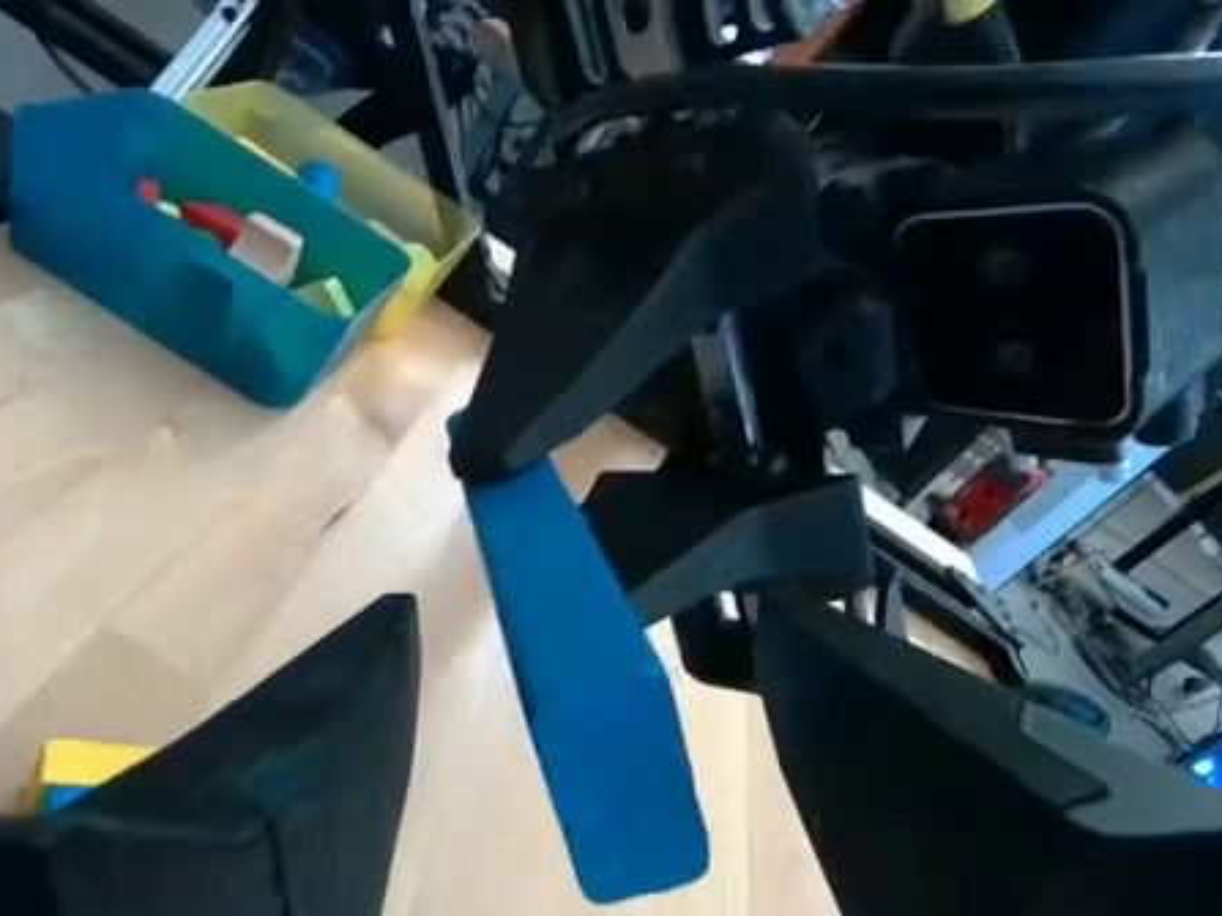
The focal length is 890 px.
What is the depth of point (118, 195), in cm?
41.1
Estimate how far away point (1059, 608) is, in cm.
326.0
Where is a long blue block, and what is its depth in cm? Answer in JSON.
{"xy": [594, 684], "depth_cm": 9.0}
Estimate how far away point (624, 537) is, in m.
0.174
